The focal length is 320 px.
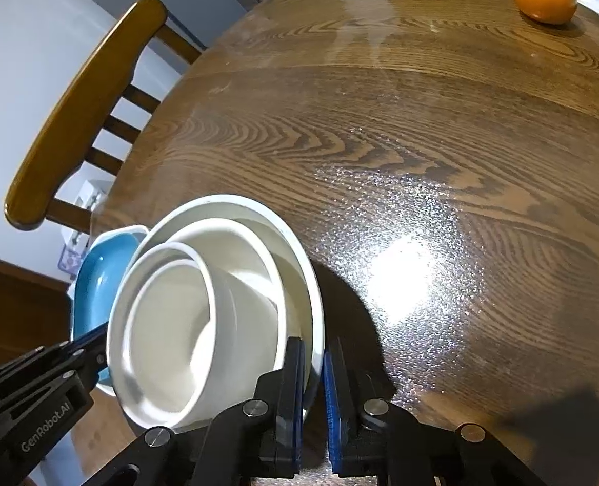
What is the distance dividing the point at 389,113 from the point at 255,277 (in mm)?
143

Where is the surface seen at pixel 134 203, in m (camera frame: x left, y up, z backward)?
(0.190, 0.049, -0.329)

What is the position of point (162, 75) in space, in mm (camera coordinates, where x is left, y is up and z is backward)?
(800, 998, -1549)

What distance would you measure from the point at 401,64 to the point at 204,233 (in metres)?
0.195

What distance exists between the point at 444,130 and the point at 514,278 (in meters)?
0.100

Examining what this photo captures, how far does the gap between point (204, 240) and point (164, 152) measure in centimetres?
22.9

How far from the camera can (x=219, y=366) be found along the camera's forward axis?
0.110 m

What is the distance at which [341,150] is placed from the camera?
20.8 centimetres

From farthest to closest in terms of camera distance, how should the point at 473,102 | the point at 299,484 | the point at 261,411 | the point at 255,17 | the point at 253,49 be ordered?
1. the point at 255,17
2. the point at 253,49
3. the point at 473,102
4. the point at 299,484
5. the point at 261,411

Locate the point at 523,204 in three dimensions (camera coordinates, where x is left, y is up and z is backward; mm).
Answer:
(-119, 23, -137)

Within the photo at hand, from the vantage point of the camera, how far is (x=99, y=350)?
147 mm

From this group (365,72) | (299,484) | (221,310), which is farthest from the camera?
(365,72)

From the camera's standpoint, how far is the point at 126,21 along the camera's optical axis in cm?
38.6

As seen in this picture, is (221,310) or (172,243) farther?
(172,243)

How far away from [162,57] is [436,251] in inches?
74.10

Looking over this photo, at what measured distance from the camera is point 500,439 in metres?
0.104

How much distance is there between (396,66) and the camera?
21.3 cm

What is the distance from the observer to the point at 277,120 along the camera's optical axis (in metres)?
0.252

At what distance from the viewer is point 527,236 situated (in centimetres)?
13.2

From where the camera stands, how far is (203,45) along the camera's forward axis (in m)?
1.194

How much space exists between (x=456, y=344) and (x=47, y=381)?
0.649 feet

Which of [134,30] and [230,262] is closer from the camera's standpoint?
[230,262]
